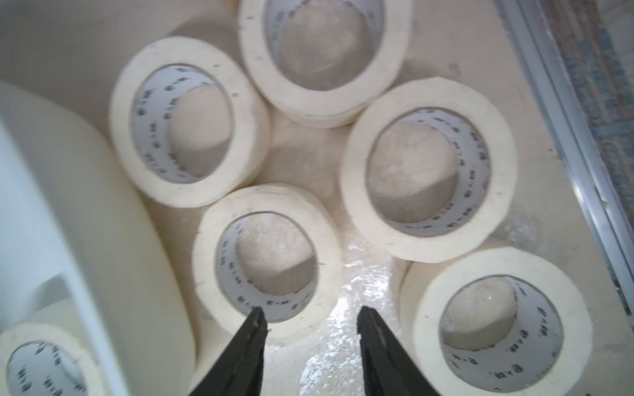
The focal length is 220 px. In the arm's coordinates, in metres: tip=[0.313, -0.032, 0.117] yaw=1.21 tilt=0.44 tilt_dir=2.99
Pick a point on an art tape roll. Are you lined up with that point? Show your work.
Art tape roll: at (177, 65)
Going straight down, the gripper lands at: (324, 267)
Offset right in the picture ≈ -0.109 m
Offset up in the picture ≈ 0.138 m
Picture right, in the arm's axes = (cos(yaw), sin(yaw)) = (cos(1.21), sin(1.21)) = (0.353, 0.936)
Picture up, in the arm's axes = (-sin(yaw), cos(yaw)) = (-0.936, 0.353)
Move = offset right × picture right + offset up × picture up = -0.109 × (0.353, 0.936) + 0.138 × (-0.936, 0.353) = (-0.168, -0.053) m
New position = tip + move = (0.313, -0.032) + (-0.168, -0.053) = (0.145, -0.085) m
Distance to move = √((-0.168)² + (-0.053)²) = 0.176 m
Lined up (within 0.02 m)? 0.176 ≥ 0.02, so no
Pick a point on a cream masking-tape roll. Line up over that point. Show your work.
Cream masking-tape roll: at (366, 28)
Going straight down, the gripper lands at: (324, 267)
Offset right in the picture ≈ 0.032 m
Offset up in the picture ≈ 0.177 m
Picture right, in the arm's axes = (cos(yaw), sin(yaw)) = (cos(1.21), sin(1.21)) = (0.353, 0.936)
Picture up, in the arm's axes = (-sin(yaw), cos(yaw)) = (-0.936, 0.353)
Move = offset right × picture right + offset up × picture up = 0.032 × (0.353, 0.936) + 0.177 × (-0.936, 0.353) = (-0.154, 0.092) m
New position = tip + move = (0.313, -0.032) + (-0.154, 0.092) = (0.159, 0.060) m
Distance to move = √((-0.154)² + 0.092²) = 0.179 m
Lined up before the move (within 0.02 m)? 0.179 ≥ 0.02, so no
